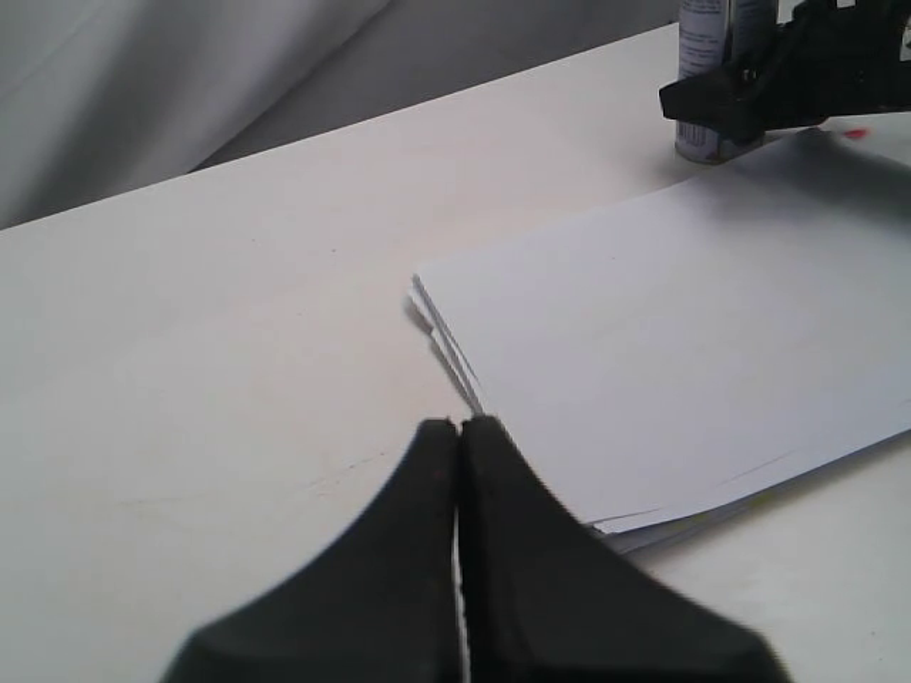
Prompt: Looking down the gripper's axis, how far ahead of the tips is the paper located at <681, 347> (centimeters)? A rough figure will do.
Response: Around 22 cm forward.

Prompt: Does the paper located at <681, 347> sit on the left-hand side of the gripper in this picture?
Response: No.

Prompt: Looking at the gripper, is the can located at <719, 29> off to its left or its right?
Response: I'd say right.

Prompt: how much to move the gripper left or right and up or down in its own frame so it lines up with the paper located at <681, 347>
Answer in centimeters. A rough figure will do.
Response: Go 11 cm right and 7 cm down.

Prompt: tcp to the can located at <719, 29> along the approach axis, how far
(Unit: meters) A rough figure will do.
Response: I'd say 0.38 m.

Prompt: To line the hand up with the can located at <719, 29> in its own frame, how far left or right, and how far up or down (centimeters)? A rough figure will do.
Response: The gripper should go 16 cm right and 8 cm up.

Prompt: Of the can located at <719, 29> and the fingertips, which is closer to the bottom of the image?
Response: The fingertips are nearer the bottom of the image than the can located at <719, 29>.

